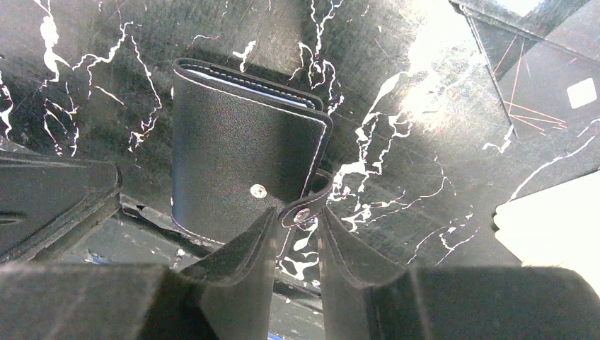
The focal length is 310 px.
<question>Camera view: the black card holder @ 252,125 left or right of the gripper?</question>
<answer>I'd say left.</answer>
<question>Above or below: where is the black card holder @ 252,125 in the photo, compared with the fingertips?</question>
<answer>The black card holder @ 252,125 appears above the fingertips in the photo.</answer>
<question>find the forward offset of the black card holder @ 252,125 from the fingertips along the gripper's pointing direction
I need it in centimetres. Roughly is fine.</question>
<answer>3 cm along the approach axis.</answer>
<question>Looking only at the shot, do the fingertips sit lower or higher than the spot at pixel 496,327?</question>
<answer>The fingertips are higher in the shot.</answer>
